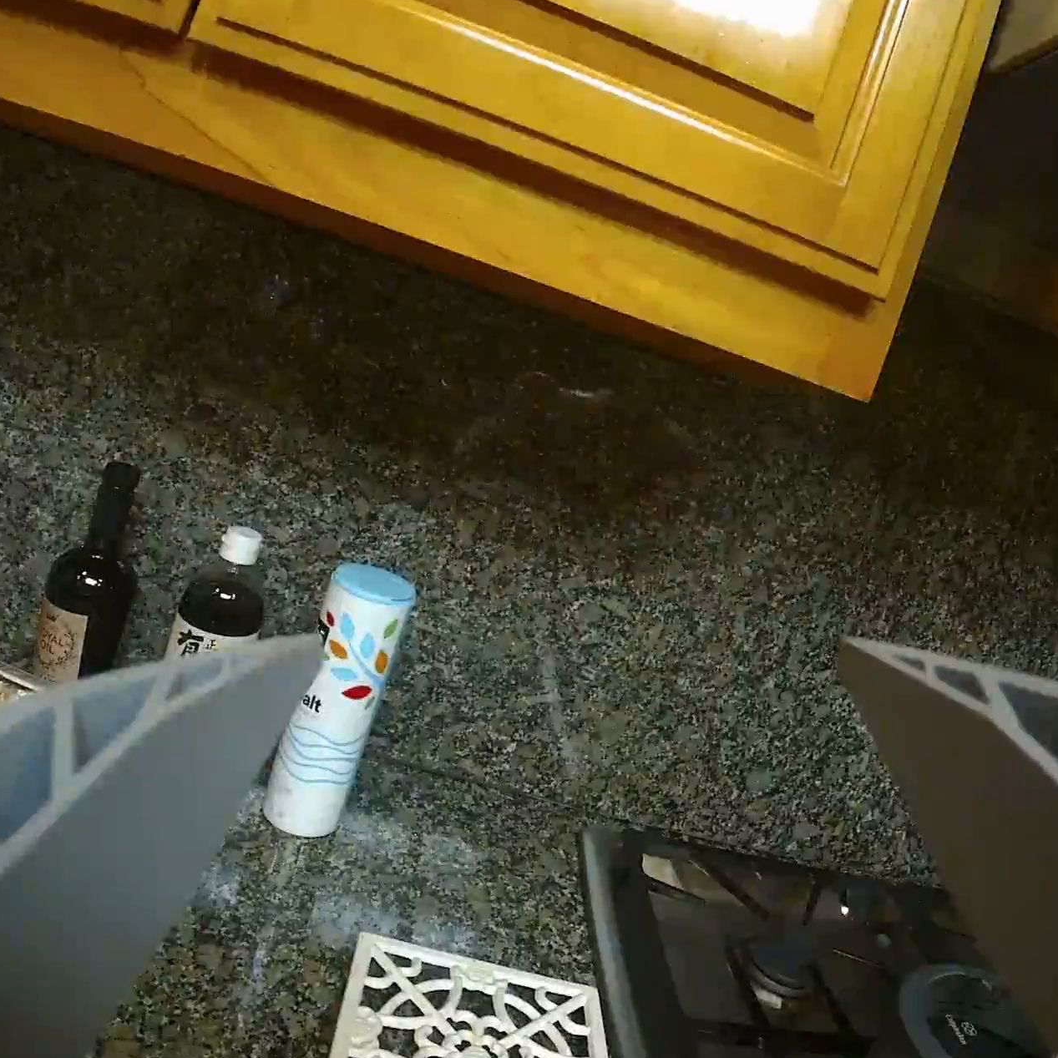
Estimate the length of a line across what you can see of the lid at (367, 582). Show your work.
Actual size ~ 6.5 cm
Edges: (334, 571), (414, 598)
Apparent size = sqrt((414 - 334)**2 + (598 - 571)**2) = 84 px
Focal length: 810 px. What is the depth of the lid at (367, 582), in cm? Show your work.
Distance from the camera = focal length * actual size / apparent size = 810 * 6.5 / 84 = 62.7 cm
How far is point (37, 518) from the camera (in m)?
0.697
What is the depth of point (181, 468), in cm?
70.9
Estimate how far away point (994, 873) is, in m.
0.077
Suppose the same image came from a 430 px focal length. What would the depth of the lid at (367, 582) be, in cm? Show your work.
Distance from the camera = focal length * actual size / apparent size = 430 * 6.5 / 84 = 33.3 cm
